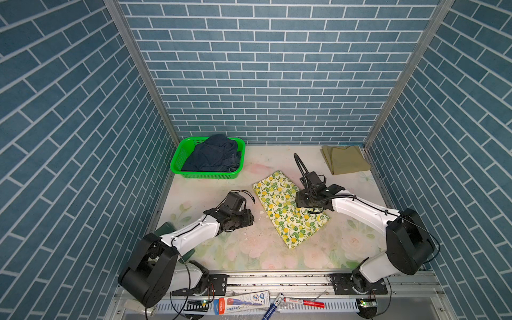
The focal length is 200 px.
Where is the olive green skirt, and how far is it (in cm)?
(348, 159), 115.4 cm
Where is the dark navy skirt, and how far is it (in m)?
(219, 153), 1.109 m
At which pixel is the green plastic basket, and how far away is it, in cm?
(184, 146), 113.0 cm
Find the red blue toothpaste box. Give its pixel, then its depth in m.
(257, 300), 0.708 m
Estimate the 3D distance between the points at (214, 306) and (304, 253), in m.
0.40
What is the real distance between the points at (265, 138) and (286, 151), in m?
0.16
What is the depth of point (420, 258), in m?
0.45
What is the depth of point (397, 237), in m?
0.44
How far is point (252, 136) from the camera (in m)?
1.23
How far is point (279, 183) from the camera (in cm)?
102.7
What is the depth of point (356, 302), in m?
0.72
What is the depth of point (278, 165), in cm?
114.7
